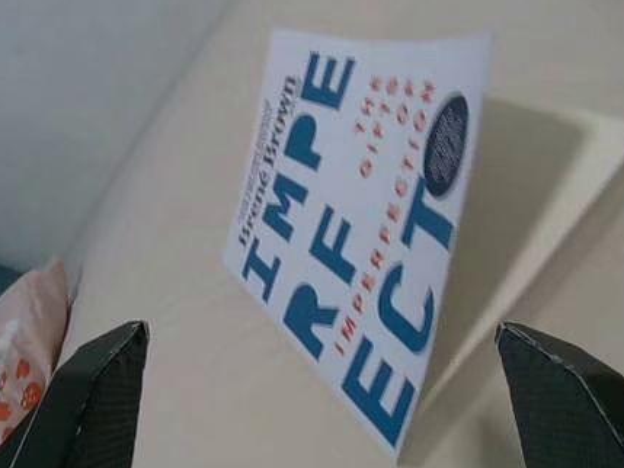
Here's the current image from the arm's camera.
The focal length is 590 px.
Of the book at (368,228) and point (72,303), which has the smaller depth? the book at (368,228)
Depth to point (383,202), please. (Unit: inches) about 9.1 in
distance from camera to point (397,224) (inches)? about 8.6 in
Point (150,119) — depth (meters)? about 0.959 m
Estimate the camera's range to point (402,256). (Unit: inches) about 8.4 in
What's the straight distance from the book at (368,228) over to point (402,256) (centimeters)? about 2.8 cm
